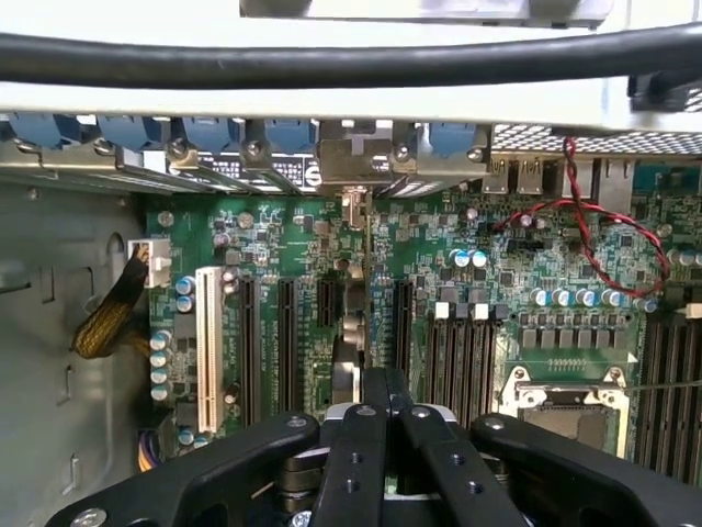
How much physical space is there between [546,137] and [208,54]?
0.136m

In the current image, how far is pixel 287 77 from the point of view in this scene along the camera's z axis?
6.9 centimetres

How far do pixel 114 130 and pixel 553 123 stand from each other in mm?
98

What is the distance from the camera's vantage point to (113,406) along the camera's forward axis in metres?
0.210

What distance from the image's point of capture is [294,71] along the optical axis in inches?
2.70

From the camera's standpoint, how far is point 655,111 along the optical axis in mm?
80

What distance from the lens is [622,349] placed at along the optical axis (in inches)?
9.51

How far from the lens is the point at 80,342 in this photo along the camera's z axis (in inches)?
6.47

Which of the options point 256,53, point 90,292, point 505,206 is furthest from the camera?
point 505,206

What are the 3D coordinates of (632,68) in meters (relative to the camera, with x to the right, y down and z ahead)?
(0.045, -0.032, 0.068)

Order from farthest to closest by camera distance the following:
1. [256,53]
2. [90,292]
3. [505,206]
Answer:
1. [505,206]
2. [90,292]
3. [256,53]

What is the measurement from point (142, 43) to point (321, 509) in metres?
0.083

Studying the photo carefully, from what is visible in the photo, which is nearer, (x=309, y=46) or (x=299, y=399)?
(x=309, y=46)

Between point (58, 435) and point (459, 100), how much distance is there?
7.51 inches

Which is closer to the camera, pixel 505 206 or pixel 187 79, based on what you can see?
pixel 187 79

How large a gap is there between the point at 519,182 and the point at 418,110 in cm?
15.7

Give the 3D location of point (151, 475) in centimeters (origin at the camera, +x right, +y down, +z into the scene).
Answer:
(-3.9, 4.1, 8.4)

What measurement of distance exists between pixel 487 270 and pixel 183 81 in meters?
0.197

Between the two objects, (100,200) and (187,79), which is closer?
(187,79)

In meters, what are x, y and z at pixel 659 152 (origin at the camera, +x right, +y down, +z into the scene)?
(0.138, -0.052, 0.190)

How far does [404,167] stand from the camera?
120 mm

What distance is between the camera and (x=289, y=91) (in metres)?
0.074

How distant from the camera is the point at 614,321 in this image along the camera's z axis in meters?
0.239
